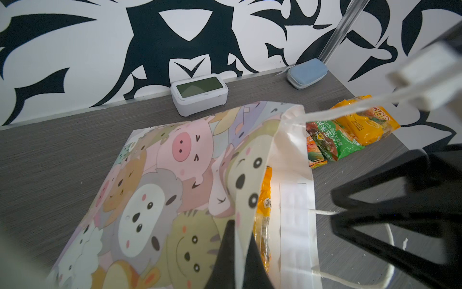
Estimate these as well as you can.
Looking through the camera, which side of the white digital clock does the green packet seen at (337,143) sit on, right or left?
[1] left
[2] right
[2]
Which side should I shove the yellow-orange snack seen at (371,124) from, right or left, so it slides out of the frame across the closer side edge?
[1] left
[2] right
[1]
Printed on a clear overhead transparency and flipped over, which side of the yellow-orange snack would the white digital clock show up on, left or right?
[1] left
[2] right
[2]
Tearing strips off a print of this image starting at its top, which of the green packet seen at (337,143) or the white digital clock is torn away first?
[1] the green packet
[2] the white digital clock
[2]
